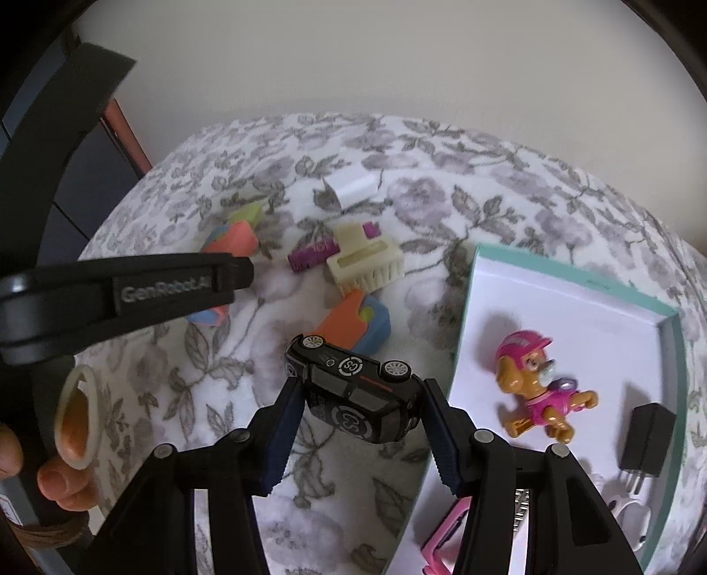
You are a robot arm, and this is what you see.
Estimate the camera's range to the cream hair clip at (367,263). Report lengths in inches. Tell me briefly.

7.3 inches or so.

How much distance separates the camera from the spot at (414,408), in inches? Tell me briefly.

Close to 4.0 inches.

How much distance separates the camera from the purple lighter at (312,254), in inches? Answer in a sentence.

The depth is 8.8 inches.

The black toy car at (354,392) — depth, in inches? Answer in a sentence.

It's 4.0 inches away.

What depth would a depth sensor at the camera report for the white charger block at (354,188), in inches? Tell me briefly.

9.5 inches or so.

